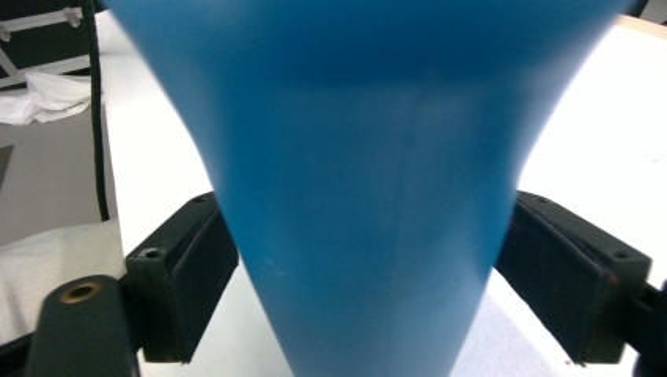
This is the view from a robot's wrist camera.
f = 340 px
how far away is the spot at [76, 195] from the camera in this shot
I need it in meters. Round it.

1.16 m.

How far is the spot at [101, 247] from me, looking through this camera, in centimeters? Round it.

35 cm.

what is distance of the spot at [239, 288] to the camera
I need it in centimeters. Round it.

18 cm.

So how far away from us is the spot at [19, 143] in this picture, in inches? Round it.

55 in.

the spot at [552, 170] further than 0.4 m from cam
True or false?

False.

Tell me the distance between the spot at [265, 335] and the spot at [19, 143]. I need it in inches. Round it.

70 in.

